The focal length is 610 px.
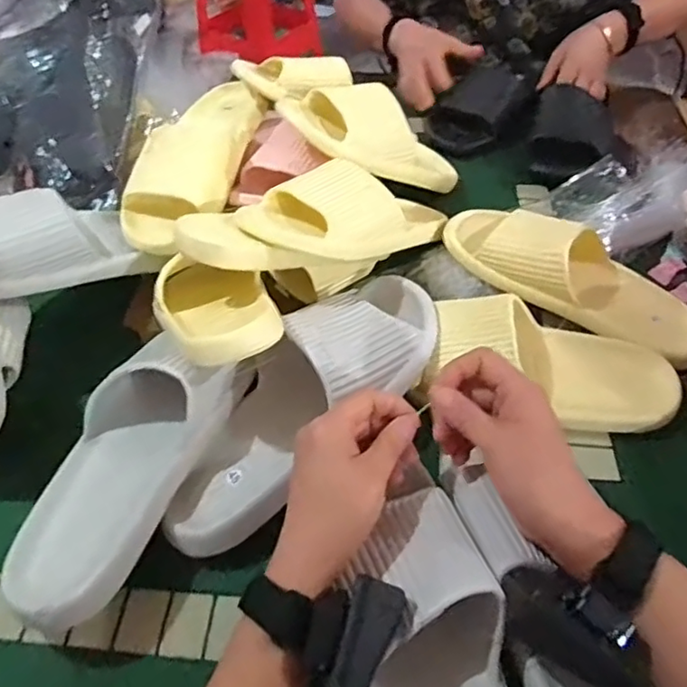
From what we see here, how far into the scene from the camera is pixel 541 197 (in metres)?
0.714

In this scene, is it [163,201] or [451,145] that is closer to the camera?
[163,201]

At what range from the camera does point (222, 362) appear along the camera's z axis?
0.450 meters

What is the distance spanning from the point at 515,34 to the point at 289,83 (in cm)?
48.7

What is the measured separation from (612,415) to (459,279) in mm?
186

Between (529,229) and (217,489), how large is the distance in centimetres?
36.5

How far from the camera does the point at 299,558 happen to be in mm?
374

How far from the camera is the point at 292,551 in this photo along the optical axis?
14.86 inches

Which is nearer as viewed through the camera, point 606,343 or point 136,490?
point 136,490

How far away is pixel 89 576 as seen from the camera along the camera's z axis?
0.418 m

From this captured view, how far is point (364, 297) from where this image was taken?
0.559m

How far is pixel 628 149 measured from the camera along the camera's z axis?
30.86 inches

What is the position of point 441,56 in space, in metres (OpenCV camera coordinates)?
(0.138, -0.405, 0.813)

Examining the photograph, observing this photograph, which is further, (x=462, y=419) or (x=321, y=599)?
(x=462, y=419)

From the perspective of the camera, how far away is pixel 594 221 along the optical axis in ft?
2.204

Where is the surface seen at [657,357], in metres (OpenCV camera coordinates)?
(0.276, 0.011, 0.534)

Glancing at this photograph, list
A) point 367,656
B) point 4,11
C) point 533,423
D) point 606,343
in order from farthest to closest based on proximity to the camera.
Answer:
point 4,11 > point 606,343 > point 533,423 > point 367,656

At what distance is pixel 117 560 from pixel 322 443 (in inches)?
6.30

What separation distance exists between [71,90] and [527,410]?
55.9 cm

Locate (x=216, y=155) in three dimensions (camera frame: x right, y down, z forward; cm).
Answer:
(-13.1, -19.5, 61.0)

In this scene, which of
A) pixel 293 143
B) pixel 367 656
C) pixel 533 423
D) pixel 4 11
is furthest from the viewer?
pixel 4 11

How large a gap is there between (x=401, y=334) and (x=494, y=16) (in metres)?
0.692

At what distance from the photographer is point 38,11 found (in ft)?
2.387
